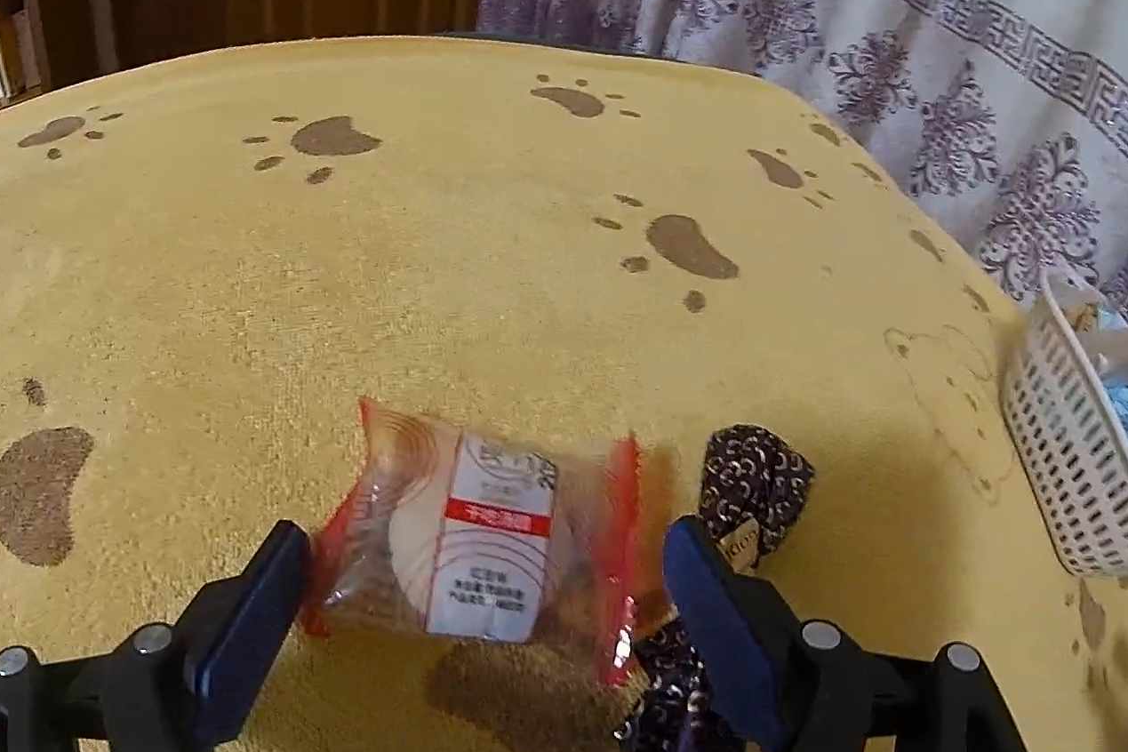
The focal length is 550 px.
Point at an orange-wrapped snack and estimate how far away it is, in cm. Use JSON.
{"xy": [459, 532], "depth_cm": 10.3}
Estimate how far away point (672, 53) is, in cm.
57.2
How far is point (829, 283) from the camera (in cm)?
21.9
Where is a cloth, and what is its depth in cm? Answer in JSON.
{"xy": [103, 356], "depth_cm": 13.9}
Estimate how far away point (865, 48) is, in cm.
34.3
